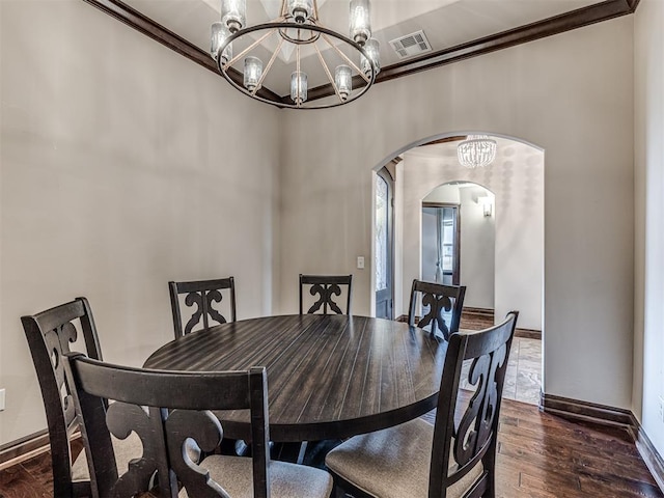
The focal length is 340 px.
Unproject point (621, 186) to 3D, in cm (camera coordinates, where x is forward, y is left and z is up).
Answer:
(232, -200, 43)

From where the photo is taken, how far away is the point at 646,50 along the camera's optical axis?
2.07m

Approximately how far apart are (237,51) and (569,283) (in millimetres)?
3316

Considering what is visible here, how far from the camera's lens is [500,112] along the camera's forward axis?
275cm

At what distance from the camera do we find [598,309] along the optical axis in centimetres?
238

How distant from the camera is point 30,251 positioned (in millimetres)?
1961

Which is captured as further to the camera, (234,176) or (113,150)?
(234,176)

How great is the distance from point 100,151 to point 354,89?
231 cm

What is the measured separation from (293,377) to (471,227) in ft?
21.2

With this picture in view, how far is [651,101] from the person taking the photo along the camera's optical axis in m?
2.01

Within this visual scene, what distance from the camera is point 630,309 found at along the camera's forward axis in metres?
2.28

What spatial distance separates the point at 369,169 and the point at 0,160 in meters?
2.71

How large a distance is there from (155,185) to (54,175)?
642mm

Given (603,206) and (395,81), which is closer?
(603,206)

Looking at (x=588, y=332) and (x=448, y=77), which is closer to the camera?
(x=588, y=332)

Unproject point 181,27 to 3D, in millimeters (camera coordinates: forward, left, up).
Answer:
(2604, 1170, 1717)

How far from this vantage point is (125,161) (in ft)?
7.93

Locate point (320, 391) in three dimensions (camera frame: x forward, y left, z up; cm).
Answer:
(117, 4, -50)

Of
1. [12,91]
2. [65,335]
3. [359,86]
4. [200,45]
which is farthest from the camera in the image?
[359,86]

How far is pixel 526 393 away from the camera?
287 cm

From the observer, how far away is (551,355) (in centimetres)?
252

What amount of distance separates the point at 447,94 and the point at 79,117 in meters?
2.83

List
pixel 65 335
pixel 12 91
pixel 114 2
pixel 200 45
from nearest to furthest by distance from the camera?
pixel 65 335 < pixel 12 91 < pixel 114 2 < pixel 200 45
